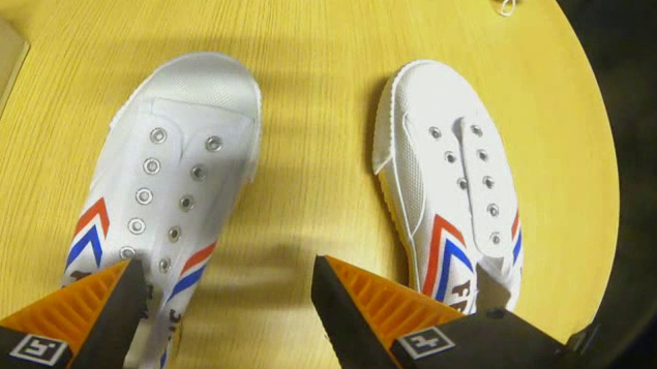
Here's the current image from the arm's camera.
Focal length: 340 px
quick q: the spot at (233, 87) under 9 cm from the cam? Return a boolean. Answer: false
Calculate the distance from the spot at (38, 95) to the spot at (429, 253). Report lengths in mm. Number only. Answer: 317
